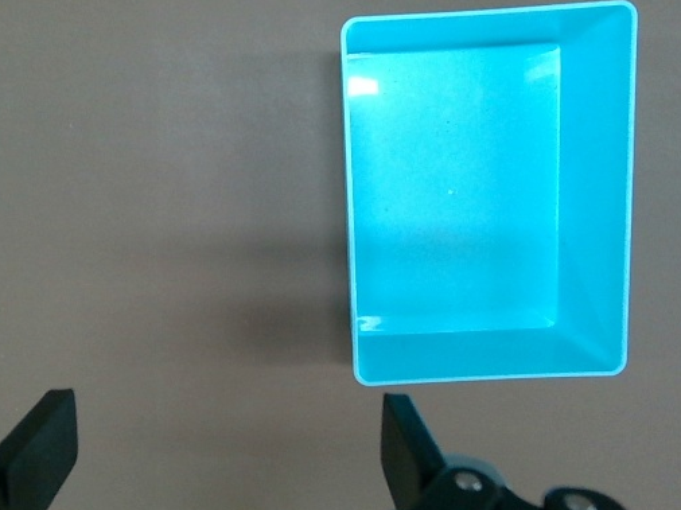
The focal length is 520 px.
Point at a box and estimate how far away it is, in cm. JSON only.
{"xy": [591, 182], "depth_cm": 48.0}
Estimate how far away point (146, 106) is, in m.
0.54
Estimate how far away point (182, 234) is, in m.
0.56
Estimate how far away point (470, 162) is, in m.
0.54
